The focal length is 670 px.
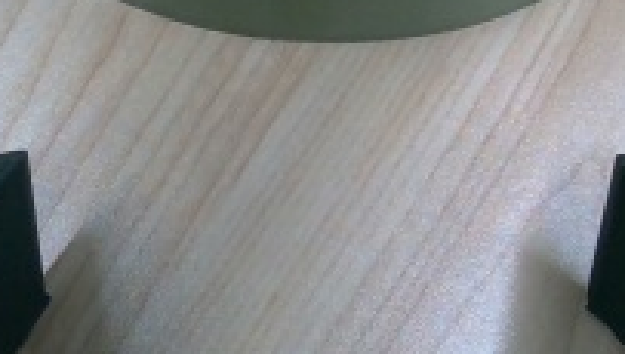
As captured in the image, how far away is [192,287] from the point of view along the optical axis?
9.9 centimetres

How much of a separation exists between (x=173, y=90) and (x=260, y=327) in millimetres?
44

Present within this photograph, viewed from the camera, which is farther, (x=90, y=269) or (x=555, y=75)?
(x=555, y=75)

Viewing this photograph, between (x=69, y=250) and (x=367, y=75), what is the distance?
2.28 inches

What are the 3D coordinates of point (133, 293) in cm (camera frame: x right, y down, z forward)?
(-2.7, 1.7, 9.8)

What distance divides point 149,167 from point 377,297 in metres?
0.04

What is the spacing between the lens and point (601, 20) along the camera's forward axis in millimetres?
127

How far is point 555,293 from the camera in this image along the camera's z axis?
4.05 inches

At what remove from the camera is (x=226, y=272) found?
0.329 feet

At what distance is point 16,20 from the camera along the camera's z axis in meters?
0.12

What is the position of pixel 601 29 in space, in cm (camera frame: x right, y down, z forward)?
(5.3, -2.7, 12.6)

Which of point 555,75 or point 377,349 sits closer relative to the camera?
point 377,349

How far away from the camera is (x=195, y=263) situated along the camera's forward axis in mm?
101

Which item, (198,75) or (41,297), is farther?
(198,75)

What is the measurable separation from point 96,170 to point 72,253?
0.01m

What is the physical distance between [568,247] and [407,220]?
0.082ft

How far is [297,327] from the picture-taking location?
0.10 metres

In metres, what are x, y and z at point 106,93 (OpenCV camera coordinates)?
(-0.036, -0.014, 0.113)

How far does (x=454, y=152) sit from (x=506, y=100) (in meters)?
0.01

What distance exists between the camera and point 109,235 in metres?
0.10

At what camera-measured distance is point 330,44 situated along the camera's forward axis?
12.0 cm
